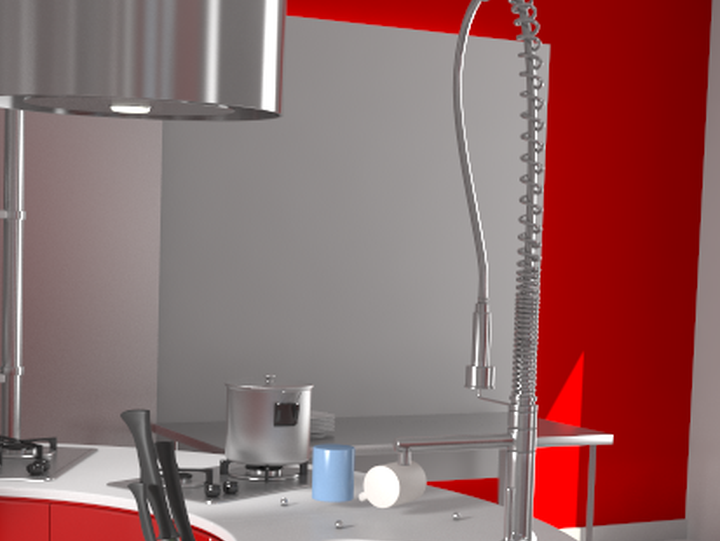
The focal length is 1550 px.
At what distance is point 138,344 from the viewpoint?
559 cm

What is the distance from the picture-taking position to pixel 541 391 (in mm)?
6857

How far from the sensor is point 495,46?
632 centimetres

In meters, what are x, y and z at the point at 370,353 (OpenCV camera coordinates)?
(0.04, 0.33, 6.11)

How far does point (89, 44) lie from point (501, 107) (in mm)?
3524

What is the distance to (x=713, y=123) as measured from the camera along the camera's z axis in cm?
717

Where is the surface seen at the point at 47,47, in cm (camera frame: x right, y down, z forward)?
(-60, -42, 302)

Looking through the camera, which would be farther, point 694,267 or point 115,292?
point 694,267

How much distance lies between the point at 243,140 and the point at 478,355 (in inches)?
144

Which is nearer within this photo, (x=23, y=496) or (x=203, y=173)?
(x=23, y=496)

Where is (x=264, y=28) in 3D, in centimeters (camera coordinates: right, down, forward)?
(-19, -49, 318)

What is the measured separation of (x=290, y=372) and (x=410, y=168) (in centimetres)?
95

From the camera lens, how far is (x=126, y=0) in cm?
300

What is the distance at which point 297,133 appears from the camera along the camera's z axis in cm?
593

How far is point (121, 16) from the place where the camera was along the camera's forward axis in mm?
3000

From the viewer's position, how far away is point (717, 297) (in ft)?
23.3

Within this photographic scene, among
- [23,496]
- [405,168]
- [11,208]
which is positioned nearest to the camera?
[23,496]

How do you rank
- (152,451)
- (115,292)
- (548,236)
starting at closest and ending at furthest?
(152,451), (115,292), (548,236)

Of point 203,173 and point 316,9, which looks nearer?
point 203,173

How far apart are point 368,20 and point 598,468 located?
90.0 inches

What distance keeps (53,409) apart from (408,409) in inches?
58.1

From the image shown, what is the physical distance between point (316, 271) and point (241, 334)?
1.28 ft

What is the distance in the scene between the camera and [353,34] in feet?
19.8
